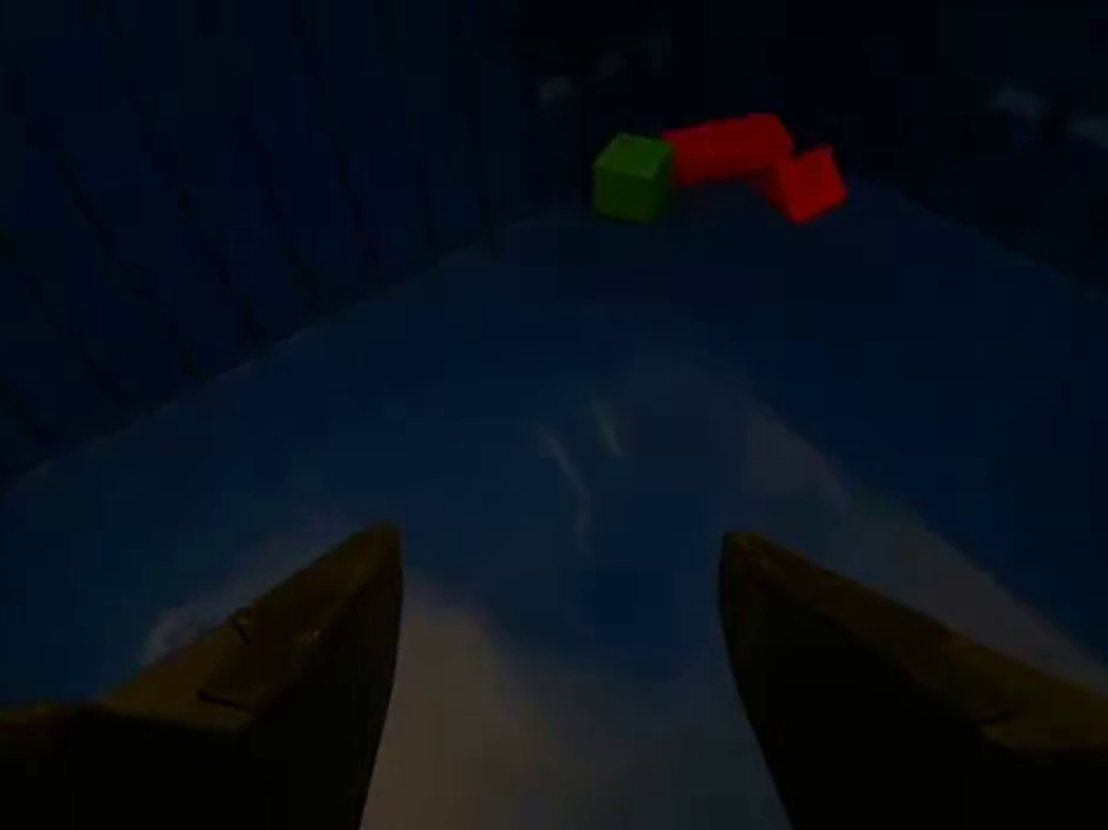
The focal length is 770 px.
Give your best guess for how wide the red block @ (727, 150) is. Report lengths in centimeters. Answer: ~3.2 centimetres
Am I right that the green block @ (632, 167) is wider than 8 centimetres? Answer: Nope
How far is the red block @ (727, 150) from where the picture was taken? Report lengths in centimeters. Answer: ~38.5 centimetres
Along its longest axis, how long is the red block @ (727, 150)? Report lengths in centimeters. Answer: ~5.7 centimetres
